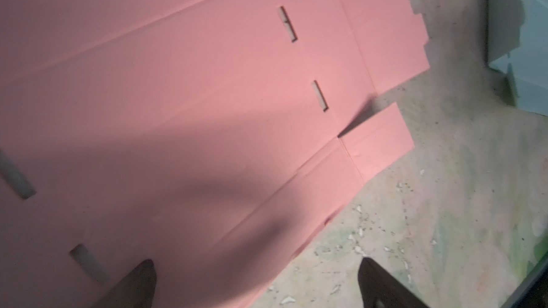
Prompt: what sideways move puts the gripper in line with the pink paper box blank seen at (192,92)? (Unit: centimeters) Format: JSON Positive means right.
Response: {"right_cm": -3.1}

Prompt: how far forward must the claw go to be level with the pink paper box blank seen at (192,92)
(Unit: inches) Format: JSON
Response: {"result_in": 1.8}

